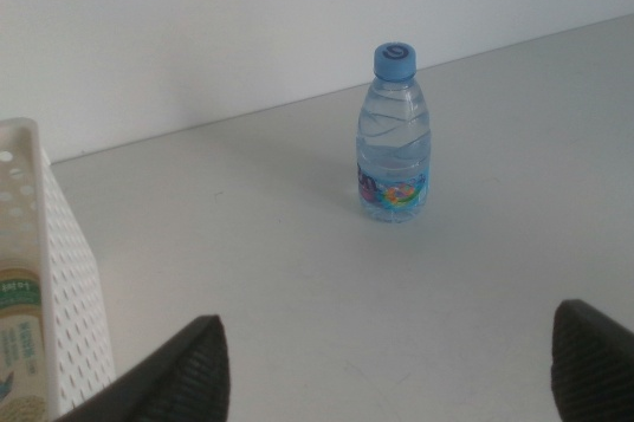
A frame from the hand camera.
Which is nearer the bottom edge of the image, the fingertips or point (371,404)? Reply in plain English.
Point (371,404) is nearer the bottom of the image than the fingertips.

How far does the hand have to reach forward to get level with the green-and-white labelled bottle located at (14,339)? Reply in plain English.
7.7 inches from the fingertips.

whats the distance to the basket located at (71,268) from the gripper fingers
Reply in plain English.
roughly 12.4 inches

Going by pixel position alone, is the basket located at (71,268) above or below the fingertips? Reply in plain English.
In the image, the basket located at (71,268) is above the fingertips.

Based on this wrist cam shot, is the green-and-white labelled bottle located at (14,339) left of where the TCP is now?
yes

